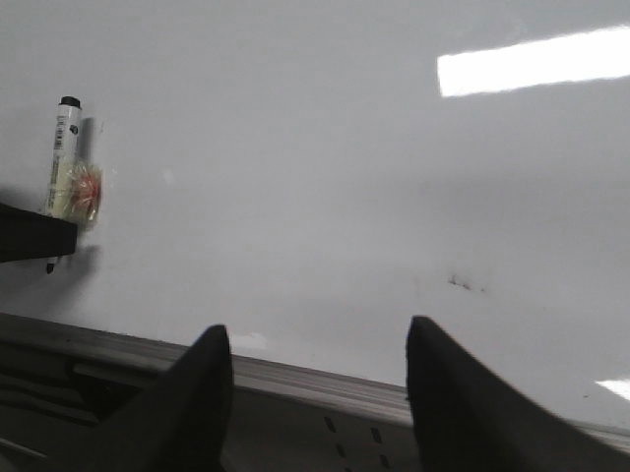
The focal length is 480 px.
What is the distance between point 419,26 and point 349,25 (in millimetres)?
44

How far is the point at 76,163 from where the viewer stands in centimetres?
37.0

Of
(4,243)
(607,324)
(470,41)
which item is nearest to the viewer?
(607,324)

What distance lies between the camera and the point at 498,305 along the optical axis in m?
0.247

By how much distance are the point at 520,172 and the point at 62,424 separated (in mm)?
644

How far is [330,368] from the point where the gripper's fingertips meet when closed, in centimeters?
16.8

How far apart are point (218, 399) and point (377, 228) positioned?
188mm

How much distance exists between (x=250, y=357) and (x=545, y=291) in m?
0.172

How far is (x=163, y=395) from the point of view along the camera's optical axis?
3.20 inches

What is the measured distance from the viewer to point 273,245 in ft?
0.992

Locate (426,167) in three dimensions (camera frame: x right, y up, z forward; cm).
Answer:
(6.0, 3.2, 27.0)

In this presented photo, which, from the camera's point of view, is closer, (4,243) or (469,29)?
(469,29)

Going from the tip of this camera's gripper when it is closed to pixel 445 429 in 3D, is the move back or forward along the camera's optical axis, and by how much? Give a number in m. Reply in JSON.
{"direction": "back", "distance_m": 0.027}

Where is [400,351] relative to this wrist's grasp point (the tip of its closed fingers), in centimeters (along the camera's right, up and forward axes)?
(4.3, -3.7, 14.6)

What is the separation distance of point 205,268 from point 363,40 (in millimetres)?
177

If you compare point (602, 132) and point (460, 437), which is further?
point (602, 132)

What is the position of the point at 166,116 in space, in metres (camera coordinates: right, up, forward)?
(-0.110, 0.079, 0.350)

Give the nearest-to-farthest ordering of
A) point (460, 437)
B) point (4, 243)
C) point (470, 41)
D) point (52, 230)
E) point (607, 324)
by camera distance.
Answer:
point (460, 437) < point (607, 324) < point (470, 41) < point (4, 243) < point (52, 230)

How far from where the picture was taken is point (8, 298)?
0.392 m

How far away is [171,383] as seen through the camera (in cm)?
8.5

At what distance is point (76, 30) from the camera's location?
398 mm

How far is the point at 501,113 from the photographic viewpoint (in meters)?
0.258

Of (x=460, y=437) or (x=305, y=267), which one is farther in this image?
(x=305, y=267)

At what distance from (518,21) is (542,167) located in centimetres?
8.2

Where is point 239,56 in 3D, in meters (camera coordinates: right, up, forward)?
(-0.054, 0.115, 0.330)

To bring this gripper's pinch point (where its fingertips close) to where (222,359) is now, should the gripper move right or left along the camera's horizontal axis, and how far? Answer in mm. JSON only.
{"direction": "left", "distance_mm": 21}

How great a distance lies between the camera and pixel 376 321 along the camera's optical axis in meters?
0.270
